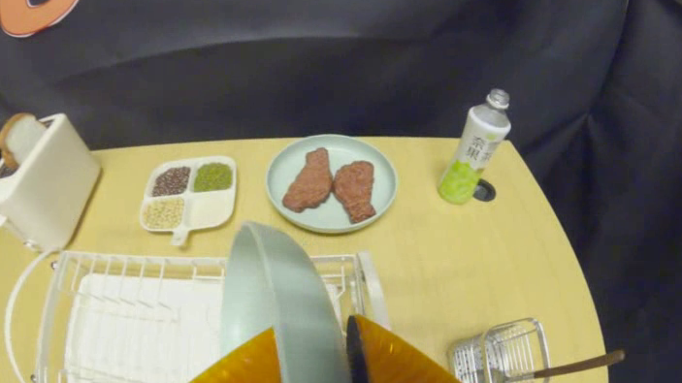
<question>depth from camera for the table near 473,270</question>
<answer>417 millimeters.</answer>
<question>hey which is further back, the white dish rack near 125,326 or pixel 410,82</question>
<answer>Pixel 410,82.</answer>
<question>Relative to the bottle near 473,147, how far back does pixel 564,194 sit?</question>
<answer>401 millimeters.</answer>
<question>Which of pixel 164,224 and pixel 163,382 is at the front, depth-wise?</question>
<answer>Pixel 163,382.</answer>
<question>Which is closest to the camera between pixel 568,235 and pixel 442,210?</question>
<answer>Pixel 442,210.</answer>
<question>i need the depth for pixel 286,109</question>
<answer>658 millimeters.</answer>
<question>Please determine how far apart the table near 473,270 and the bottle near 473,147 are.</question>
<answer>202 millimeters.</answer>
